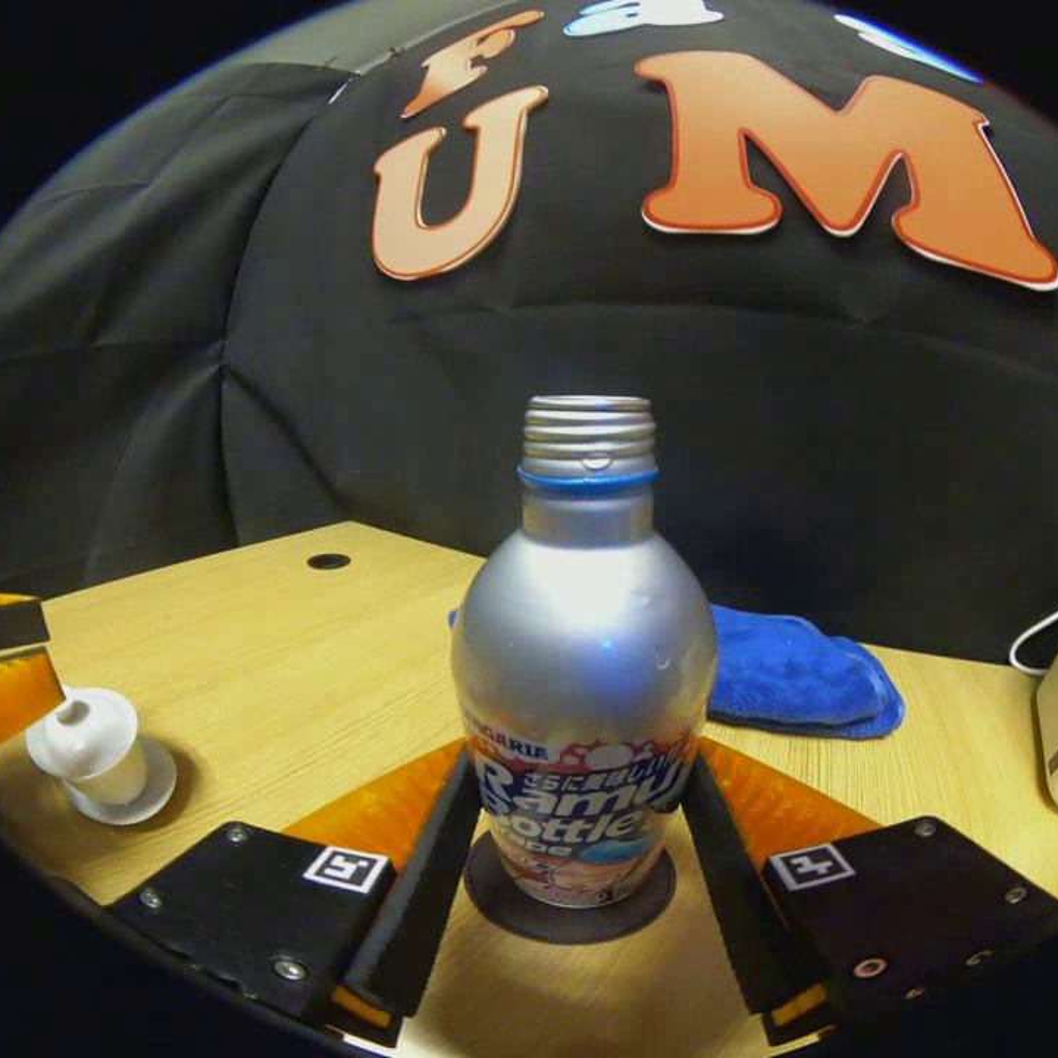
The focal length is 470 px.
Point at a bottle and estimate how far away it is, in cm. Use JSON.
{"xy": [581, 656], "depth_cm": 8.0}
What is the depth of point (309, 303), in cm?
53.2
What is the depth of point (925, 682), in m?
0.30
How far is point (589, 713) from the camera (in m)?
0.08
